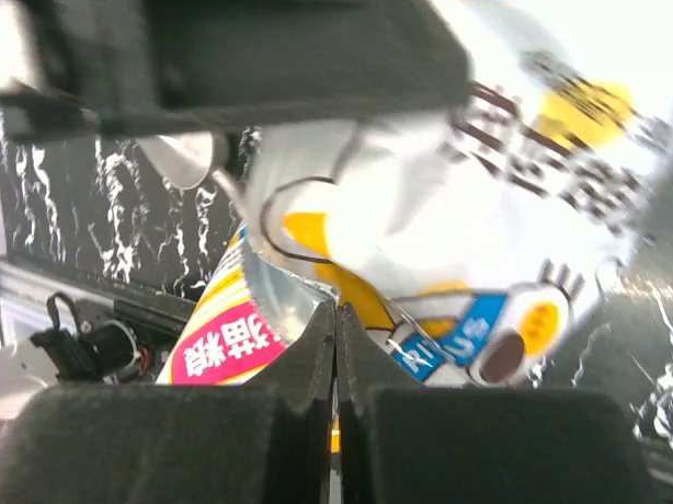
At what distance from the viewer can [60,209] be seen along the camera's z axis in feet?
1.876

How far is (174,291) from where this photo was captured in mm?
515

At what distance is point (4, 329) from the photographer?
27.99 inches

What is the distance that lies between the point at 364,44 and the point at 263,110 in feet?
0.092

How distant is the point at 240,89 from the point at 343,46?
0.082 feet

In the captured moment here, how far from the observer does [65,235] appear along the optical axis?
0.580 meters

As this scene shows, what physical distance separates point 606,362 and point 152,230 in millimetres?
475

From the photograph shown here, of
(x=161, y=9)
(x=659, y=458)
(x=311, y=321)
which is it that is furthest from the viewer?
(x=659, y=458)

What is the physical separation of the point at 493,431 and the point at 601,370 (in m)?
0.367

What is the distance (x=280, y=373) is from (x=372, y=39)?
74 millimetres

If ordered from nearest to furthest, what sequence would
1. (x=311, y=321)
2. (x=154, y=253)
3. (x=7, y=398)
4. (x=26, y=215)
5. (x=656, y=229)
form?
(x=311, y=321) → (x=656, y=229) → (x=7, y=398) → (x=154, y=253) → (x=26, y=215)

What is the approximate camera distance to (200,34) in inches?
3.07

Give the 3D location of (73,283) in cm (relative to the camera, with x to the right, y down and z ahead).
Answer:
(-36.6, 4.4, 59.7)

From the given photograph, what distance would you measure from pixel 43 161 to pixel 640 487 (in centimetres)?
68.4

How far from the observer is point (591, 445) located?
0.030 meters

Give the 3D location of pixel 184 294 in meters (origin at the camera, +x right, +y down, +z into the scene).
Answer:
(-0.179, 0.050, 0.508)

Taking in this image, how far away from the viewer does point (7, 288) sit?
2.222 feet

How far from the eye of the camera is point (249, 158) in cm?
42.6

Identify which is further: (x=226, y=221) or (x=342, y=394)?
(x=226, y=221)

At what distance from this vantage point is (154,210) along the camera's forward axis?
49.8cm

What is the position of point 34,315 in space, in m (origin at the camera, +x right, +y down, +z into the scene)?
(-0.467, 0.097, 0.661)

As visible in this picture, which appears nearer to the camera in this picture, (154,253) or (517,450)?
(517,450)

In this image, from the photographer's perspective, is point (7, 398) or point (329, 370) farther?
point (7, 398)
